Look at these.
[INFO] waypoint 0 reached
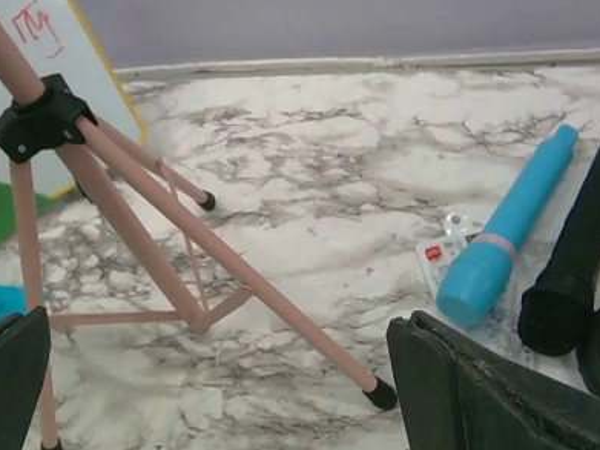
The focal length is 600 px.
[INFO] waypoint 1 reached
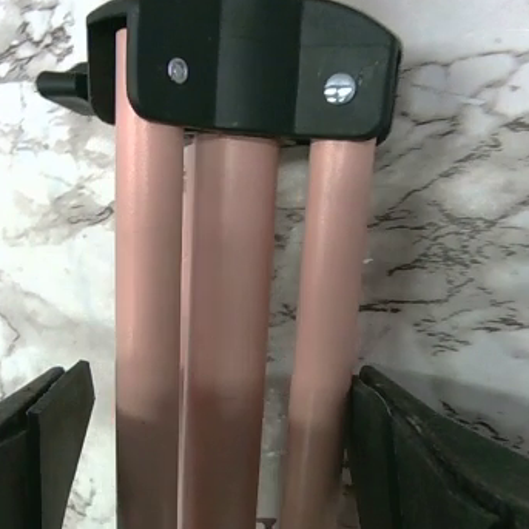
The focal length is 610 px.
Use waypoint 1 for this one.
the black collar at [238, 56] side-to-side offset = 0.005m to the right
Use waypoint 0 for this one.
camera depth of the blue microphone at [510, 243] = 0.480m
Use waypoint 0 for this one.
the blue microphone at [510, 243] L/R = right
